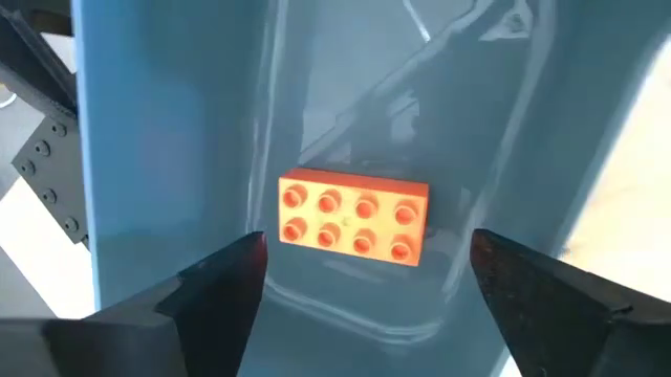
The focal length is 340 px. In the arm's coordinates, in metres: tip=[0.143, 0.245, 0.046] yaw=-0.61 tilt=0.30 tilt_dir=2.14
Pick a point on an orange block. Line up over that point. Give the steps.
Orange block: at (353, 216)
Going straight down, the gripper lands at: (381, 226)
Gap right in the image ≈ -0.011 m
Gap up in the image ≈ 0.004 m
Image right, in the arm's axes = (cos(yaw), sin(yaw)) = (cos(-0.61), sin(-0.61)) = (0.820, -0.573)
Image up, in the arm's axes = (-sin(yaw), cos(yaw)) = (0.573, 0.820)
Move = gap right × image right + gap up × image up = -0.011 × (0.820, -0.573) + 0.004 × (0.573, 0.820) = (-0.007, 0.010) m
New position = tip + move = (0.143, 0.245) + (-0.007, 0.010) = (0.136, 0.255) m
Length of the move = √((-0.007)² + 0.010²) = 0.012 m
Lined up already (within 0.02 m)? 0.012 < 0.02, so yes
